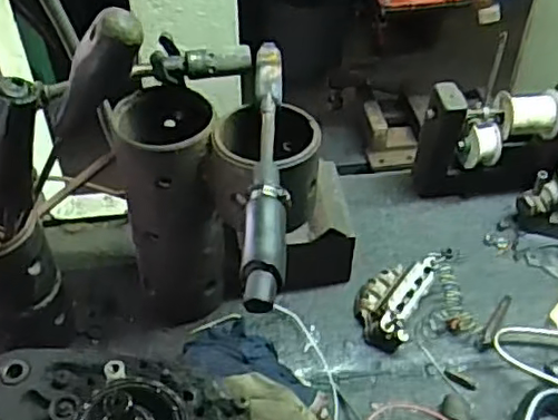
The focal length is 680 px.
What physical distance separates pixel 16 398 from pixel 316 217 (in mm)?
377

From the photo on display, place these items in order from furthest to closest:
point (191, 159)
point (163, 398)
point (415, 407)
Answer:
point (415, 407), point (191, 159), point (163, 398)

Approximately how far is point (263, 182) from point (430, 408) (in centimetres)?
29.2

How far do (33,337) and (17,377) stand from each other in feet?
1.01

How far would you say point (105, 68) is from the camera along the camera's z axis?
0.39 m

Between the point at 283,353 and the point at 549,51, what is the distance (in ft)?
2.96

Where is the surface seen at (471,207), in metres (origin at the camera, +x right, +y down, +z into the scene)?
(0.234, -0.002, 0.841)

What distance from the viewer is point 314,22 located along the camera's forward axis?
9.059 feet

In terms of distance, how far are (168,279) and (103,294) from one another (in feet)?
0.32

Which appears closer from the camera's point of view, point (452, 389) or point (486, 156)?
point (452, 389)

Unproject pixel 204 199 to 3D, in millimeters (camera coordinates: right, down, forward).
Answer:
(-67, -9, 605)

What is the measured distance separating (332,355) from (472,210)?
0.913ft

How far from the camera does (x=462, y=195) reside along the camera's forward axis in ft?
2.78

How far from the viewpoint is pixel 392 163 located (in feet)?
3.72

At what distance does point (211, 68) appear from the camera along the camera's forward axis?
598 mm

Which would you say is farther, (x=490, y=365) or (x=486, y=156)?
(x=486, y=156)

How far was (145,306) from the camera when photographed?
713 millimetres

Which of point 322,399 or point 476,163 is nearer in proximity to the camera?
point 322,399

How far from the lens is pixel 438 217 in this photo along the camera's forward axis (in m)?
0.83

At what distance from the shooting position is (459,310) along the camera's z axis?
0.70 metres

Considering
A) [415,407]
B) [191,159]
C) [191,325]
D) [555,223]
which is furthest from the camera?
[555,223]

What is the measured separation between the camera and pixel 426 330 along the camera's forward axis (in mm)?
700

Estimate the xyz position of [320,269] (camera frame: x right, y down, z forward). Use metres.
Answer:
(0.045, 0.065, 0.744)
